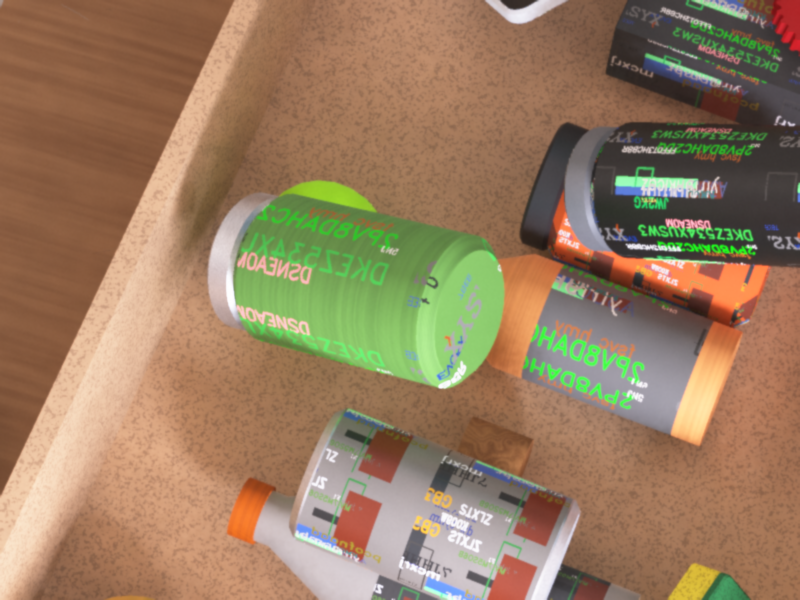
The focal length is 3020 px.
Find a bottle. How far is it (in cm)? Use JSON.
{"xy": [612, 346], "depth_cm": 146.7}
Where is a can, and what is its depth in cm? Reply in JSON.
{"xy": [429, 514], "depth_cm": 136.7}
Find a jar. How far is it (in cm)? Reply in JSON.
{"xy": [357, 287], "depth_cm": 137.8}
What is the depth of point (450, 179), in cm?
156.2
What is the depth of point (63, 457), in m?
1.42
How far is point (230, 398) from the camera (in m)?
1.52
